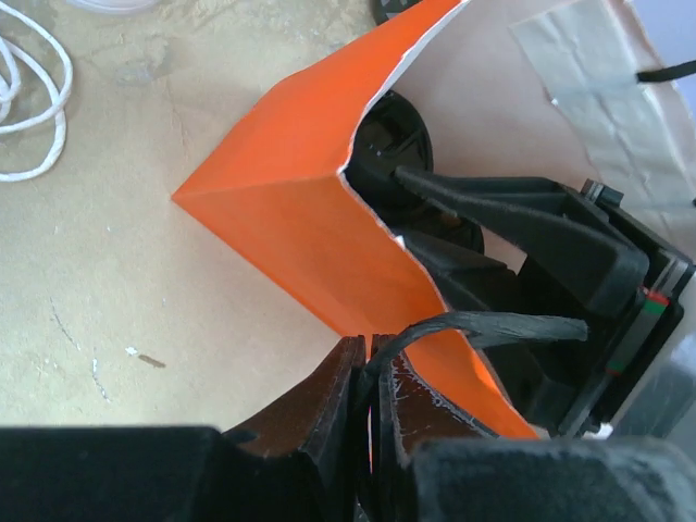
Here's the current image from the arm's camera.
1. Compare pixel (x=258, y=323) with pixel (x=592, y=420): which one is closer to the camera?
pixel (x=592, y=420)
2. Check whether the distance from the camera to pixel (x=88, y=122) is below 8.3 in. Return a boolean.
False
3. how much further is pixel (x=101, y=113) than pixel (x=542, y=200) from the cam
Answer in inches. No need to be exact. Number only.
4
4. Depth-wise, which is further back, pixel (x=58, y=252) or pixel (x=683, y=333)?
pixel (x=58, y=252)
